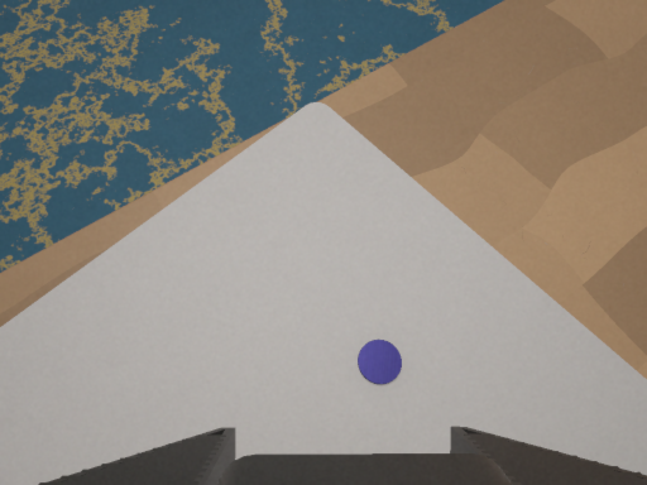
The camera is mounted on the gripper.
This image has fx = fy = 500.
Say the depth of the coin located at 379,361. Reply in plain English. Roughly 26.7 cm.
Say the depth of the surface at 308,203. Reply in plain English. Roughly 30.6 cm.
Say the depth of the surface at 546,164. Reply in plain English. Roughly 32.8 cm.
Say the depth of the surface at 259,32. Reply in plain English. Roughly 134.8 cm.
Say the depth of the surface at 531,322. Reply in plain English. Roughly 28.2 cm.
